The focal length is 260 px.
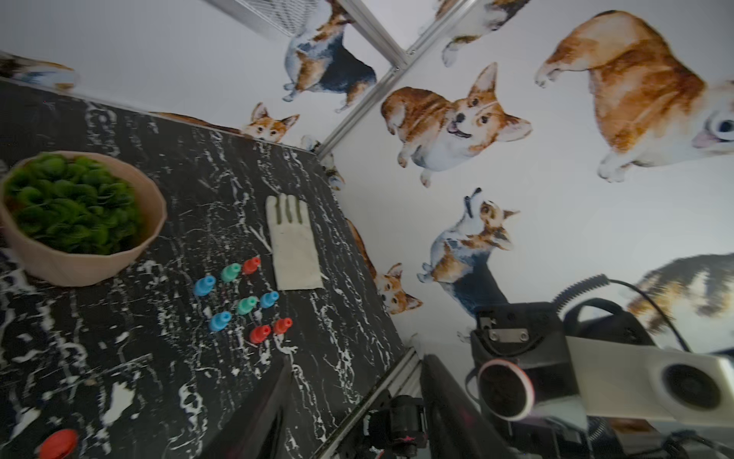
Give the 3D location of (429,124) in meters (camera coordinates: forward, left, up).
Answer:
(0.760, -0.208, 0.275)

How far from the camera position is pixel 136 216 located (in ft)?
1.125

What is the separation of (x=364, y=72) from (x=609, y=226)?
694 mm

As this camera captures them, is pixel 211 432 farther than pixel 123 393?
Yes

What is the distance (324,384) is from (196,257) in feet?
1.134

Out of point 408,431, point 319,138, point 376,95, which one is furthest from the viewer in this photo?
point 319,138

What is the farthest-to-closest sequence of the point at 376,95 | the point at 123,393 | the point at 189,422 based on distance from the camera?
the point at 376,95 → the point at 189,422 → the point at 123,393

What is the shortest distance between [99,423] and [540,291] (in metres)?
0.807

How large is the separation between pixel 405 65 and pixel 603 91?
479 millimetres

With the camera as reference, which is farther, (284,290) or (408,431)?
(284,290)

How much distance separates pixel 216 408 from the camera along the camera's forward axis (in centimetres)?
38.5

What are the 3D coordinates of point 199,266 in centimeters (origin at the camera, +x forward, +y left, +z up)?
(46.4, 28.8, -7.2)

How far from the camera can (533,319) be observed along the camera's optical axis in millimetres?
212

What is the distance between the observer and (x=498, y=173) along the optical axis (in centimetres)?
66.0

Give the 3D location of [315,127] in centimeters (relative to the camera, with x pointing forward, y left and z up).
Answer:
(86.1, 14.7, 30.3)

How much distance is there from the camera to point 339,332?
2.053 feet

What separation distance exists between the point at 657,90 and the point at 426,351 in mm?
776

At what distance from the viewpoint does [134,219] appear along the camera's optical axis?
339mm

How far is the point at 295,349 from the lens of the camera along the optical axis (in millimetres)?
524

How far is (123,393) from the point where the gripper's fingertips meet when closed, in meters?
0.406

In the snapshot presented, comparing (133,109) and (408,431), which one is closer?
(408,431)

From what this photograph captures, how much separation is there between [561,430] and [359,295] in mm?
575

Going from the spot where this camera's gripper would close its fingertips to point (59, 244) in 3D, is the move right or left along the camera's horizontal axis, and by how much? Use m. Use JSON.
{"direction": "left", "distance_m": 0.317}

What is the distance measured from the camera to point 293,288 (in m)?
0.584

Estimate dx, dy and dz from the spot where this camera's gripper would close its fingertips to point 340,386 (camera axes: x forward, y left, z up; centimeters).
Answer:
(46.2, 4.1, -28.0)

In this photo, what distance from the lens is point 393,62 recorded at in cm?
74.6

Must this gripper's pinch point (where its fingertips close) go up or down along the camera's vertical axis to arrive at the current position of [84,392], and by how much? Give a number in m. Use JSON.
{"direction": "down", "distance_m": 0.136}
